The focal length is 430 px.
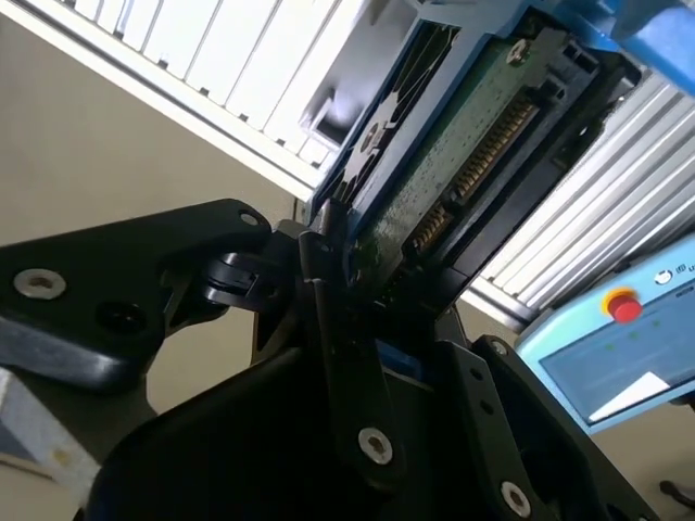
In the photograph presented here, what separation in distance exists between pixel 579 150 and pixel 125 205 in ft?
4.79

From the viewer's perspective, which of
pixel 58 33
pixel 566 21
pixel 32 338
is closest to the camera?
pixel 32 338

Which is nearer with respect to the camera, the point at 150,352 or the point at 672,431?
the point at 150,352

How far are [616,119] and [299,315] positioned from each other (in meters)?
0.42

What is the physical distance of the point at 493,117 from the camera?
0.314 feet

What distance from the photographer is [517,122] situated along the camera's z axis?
0.09m

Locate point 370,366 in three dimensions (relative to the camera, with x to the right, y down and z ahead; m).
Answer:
(0.005, 0.021, 0.084)

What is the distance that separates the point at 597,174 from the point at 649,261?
4.27 inches

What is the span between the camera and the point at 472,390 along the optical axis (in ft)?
0.29

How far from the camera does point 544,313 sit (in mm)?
495

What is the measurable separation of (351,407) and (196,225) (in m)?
0.06

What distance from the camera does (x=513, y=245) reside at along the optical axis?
47.0cm

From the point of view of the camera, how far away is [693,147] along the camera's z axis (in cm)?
40.1

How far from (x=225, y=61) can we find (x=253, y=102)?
42 mm

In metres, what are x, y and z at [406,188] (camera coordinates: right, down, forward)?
(0.017, -0.019, 0.120)

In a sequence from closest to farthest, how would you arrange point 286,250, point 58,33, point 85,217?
1. point 286,250
2. point 58,33
3. point 85,217

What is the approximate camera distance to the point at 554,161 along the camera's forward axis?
0.09 m

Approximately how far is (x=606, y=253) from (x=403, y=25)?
0.33 metres

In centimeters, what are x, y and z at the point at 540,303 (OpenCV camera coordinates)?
(23.2, 5.4, 51.0)

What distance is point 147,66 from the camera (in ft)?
1.29

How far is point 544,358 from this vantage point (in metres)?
0.51

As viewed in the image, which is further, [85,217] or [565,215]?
[85,217]

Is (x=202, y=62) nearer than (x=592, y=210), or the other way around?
(x=202, y=62)
